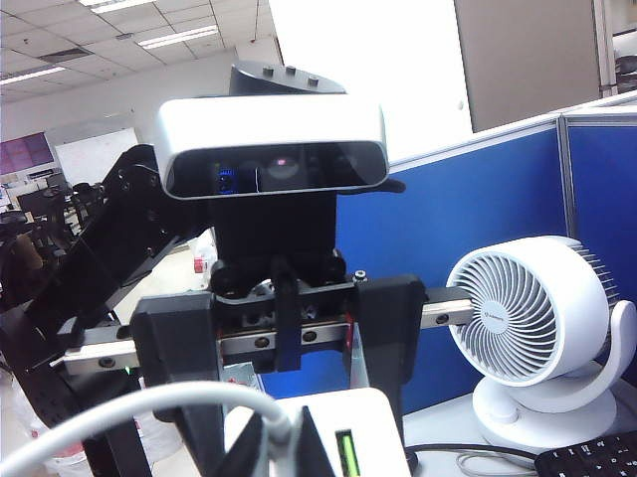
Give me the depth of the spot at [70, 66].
557.2 centimetres

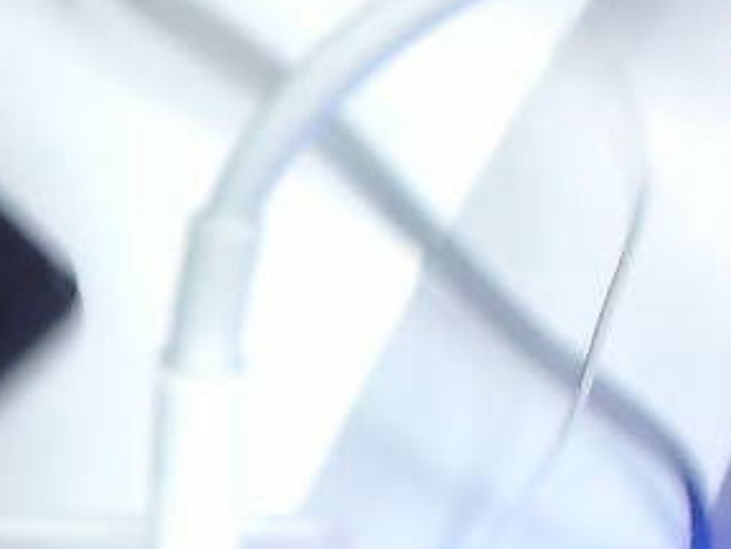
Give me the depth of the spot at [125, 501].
30.7 centimetres

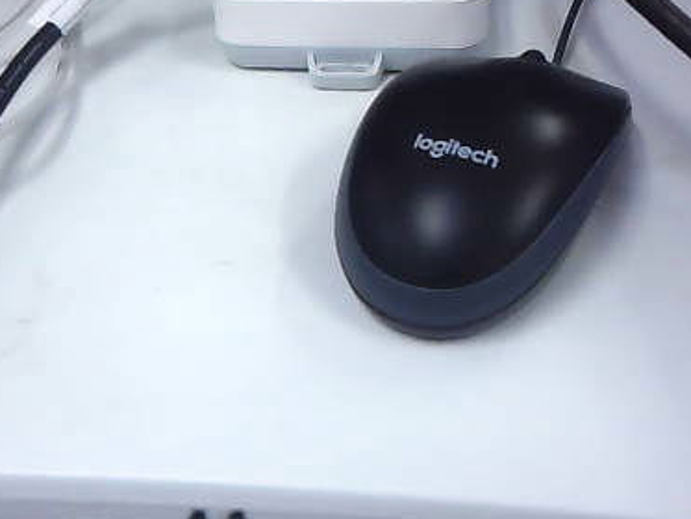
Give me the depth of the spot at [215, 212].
22.9 centimetres

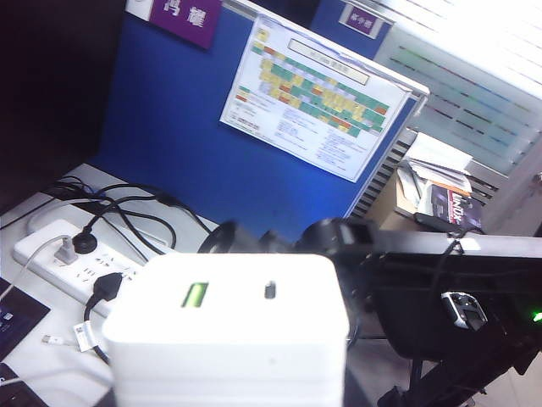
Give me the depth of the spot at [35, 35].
36.9 centimetres

